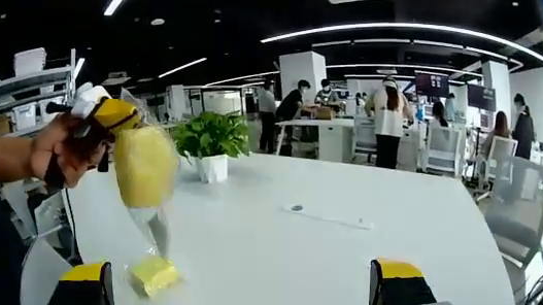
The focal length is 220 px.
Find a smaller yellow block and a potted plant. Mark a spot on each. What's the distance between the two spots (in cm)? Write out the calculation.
Smaller yellow block: pixel (156, 271), depth ≈ 37.8 cm
Potted plant: pixel (211, 137), depth ≈ 89.4 cm
Offset across the image ≈ 34.0 cm
Depth offset = 89.4 − 37.8 = 51.6 cm
Distance = √(offset across the image² + depth offset²) = √(34.0² + 51.6²) = 61.8 cm
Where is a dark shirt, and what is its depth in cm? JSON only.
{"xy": [289, 106], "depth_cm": 394.6}
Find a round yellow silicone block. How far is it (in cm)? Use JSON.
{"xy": [144, 151], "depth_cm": 16.4}
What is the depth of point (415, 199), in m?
0.592
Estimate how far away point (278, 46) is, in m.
4.881
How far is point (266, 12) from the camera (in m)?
2.926
